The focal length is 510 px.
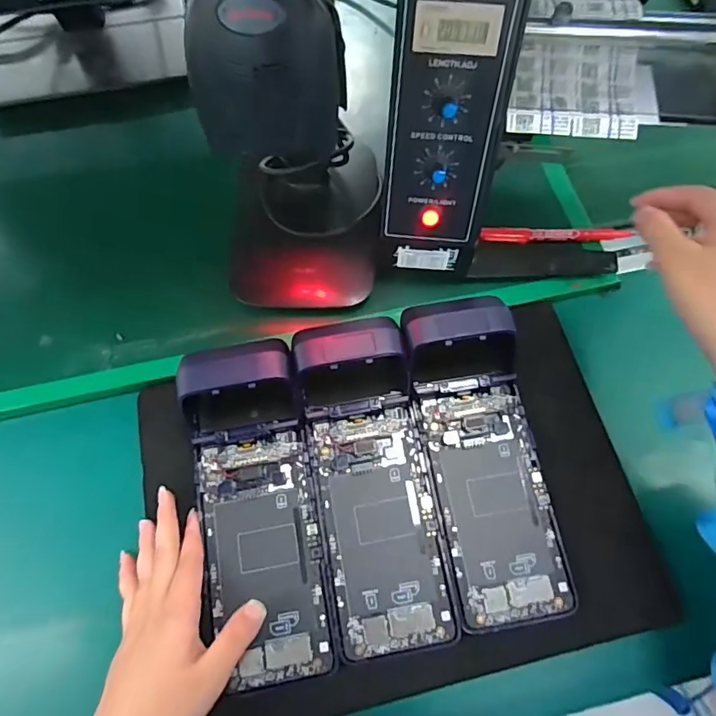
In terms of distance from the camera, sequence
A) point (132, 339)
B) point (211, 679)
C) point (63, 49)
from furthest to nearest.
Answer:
point (63, 49), point (132, 339), point (211, 679)

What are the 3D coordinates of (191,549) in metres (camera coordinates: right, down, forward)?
(-0.111, 0.128, 0.339)

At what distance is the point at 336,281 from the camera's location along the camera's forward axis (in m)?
0.42

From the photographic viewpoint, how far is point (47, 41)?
53.5cm

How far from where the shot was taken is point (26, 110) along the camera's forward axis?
51.6cm

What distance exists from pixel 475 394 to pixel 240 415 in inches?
7.11

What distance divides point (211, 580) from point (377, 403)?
164 mm

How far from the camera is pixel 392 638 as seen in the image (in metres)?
0.32

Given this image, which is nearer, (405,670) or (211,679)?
(211,679)

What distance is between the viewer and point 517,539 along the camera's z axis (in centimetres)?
34.6

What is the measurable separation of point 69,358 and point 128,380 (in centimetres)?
5.8

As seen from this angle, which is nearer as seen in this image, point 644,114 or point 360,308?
point 644,114

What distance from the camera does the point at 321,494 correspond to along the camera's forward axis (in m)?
0.36

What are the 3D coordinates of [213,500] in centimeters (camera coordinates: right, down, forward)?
(-10.1, 9.9, 35.3)

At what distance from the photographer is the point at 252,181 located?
43.1 cm

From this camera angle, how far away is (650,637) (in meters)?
0.35

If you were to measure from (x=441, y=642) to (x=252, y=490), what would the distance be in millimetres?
159

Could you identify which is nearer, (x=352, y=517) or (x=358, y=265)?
(x=352, y=517)

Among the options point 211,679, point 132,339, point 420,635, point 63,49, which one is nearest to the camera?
point 211,679

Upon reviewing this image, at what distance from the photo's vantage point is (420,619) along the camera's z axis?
0.33 meters

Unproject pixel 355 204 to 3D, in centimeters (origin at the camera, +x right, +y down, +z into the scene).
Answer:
(-0.2, -13.2, 43.6)

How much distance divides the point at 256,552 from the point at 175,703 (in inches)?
3.63

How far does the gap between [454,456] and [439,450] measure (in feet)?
0.04
